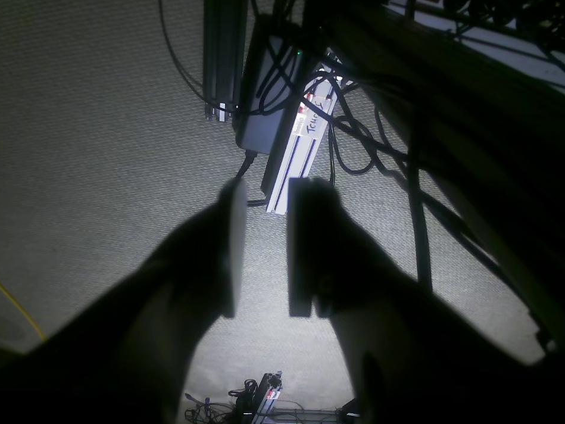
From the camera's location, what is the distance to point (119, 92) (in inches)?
23.81

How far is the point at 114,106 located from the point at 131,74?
7.7 cm

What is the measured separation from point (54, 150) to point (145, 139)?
203 millimetres

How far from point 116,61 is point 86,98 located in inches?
3.98

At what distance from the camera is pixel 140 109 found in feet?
2.044

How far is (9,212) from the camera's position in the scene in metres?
0.768

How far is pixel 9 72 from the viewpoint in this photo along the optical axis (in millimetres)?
580

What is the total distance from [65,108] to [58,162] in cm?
13.4

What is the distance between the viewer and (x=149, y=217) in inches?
30.59

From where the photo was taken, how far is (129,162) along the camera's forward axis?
0.690 meters

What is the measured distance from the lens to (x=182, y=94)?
60.7 cm

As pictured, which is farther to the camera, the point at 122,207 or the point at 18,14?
the point at 122,207

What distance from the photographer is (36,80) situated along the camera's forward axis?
590 millimetres

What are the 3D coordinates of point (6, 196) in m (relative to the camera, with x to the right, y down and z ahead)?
(-0.649, -0.036, 0.741)

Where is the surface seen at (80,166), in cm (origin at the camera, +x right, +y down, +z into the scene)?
(-44.1, -9.9, 69.5)

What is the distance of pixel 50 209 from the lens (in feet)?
2.503

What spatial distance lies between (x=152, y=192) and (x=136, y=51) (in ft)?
0.964

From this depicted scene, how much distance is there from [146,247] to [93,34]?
49.1 centimetres

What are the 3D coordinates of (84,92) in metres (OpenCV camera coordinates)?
(-0.375, -0.226, 0.604)
